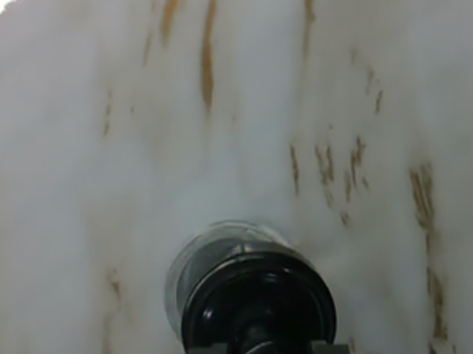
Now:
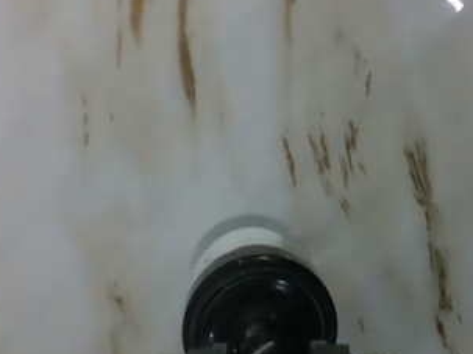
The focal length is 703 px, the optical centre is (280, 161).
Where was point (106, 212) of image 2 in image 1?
[116, 200]
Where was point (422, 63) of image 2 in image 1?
[434, 88]
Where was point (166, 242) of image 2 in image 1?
[167, 235]
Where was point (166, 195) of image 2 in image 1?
[173, 190]
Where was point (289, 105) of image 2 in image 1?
[300, 116]
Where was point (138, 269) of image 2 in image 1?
[138, 258]
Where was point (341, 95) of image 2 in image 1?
[351, 112]
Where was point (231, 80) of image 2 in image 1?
[247, 87]
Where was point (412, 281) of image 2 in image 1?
[408, 304]
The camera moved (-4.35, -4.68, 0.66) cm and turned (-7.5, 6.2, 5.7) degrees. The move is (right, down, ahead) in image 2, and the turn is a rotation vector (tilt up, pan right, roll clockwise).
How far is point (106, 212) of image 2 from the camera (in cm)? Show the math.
In image 1: (116, 200)
Lens distortion: small
Without the rotation = (116, 200) rotated by (7.5, -6.2, -5.7) degrees = (34, 128)
Parallax in y = 128 - 212 = -84 px
Pixels from centre = 128 - 161 = -33 px
Depth = (focal length · move down - pixels from centre · move ahead) / parallax = (703 · (-4.68) - (-33) · 0.66) / (-84) = (-3290.04 - (-21.78)) / (-84) = -3268.26 / (-84) = 38.9 cm
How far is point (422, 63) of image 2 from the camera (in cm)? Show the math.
In image 1: (434, 88)
Lens distortion: small
Without the rotation = (434, 88) rotated by (7.5, -6.2, -5.7) degrees = (346, -16)
Parallax in y = -16 - 63 = -79 px
Pixels from centre = -16 - 161 = -177 px
Depth = (focal length · move down - pixels from centre · move ahead) / parallax = (703 · (-4.68) - (-177) · 0.66) / (-79) = (-3290.04 - (-116.82)) / (-79) = -3173.22 / (-79) = 40.2 cm
